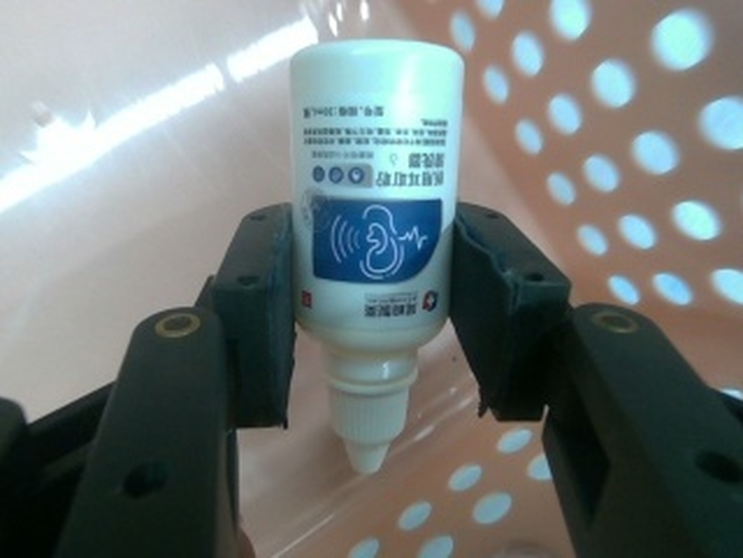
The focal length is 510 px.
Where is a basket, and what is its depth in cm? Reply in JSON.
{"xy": [665, 140], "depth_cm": 9.0}
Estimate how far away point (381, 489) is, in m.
0.137
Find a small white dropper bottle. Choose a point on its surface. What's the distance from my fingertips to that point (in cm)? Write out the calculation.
Where the fingertips would meet: at (366, 257), depth ≈ 10.8 cm
Small white dropper bottle: at (377, 219), depth ≈ 9.3 cm
Forward = object depth - fingertip depth = 9.3 - 10.8 = -1.5 cm
Right of the fingertips ≈ 0.1 cm
Down from the fingertips ≈ -0.6 cm
Straight-line distance = √(forward² + right² + down²) = √((-1.5)² + 0.1² + (-0.6)²) = 1.6 cm
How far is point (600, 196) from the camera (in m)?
0.113
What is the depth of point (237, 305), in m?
0.079
